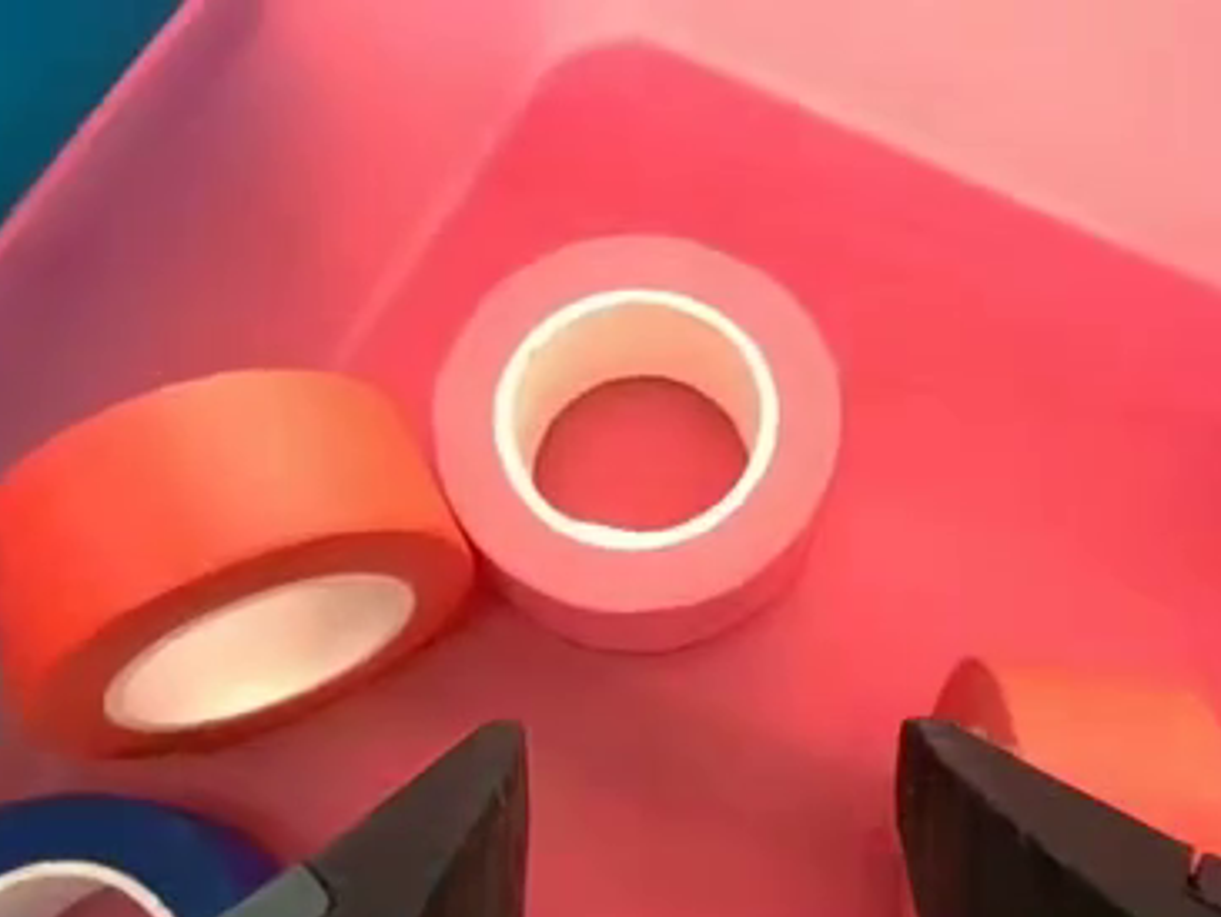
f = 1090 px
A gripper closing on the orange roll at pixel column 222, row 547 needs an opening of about 5.8 cm.
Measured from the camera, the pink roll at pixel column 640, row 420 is 19.0 cm away.
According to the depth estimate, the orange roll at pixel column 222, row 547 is 12.7 cm from the camera.
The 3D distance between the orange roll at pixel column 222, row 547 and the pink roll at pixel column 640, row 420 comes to 8.4 cm.
